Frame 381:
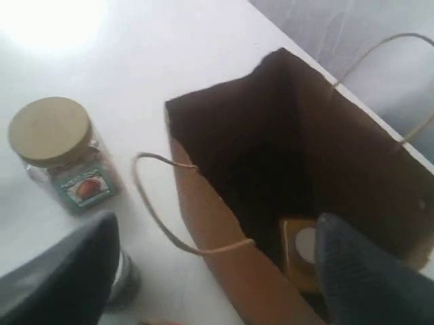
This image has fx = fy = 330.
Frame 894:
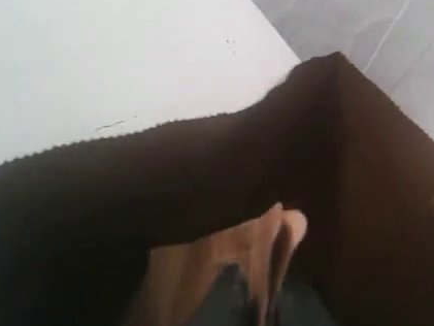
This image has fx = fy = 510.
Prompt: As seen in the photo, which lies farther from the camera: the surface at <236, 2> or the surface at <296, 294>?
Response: the surface at <236, 2>

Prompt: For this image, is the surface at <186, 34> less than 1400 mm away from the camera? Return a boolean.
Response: true

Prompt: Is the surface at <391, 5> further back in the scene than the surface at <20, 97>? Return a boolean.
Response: true

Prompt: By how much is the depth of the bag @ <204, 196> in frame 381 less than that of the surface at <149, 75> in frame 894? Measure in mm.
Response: 262 mm

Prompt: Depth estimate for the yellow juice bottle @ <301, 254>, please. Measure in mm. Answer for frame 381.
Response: 352 mm

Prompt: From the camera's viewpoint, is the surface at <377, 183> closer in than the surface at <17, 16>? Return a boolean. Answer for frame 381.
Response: true

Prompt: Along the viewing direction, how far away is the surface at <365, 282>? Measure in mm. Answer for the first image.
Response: 84 mm

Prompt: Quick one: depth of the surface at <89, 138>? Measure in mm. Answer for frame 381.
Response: 414 mm

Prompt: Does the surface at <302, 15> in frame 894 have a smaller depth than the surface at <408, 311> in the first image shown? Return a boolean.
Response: false

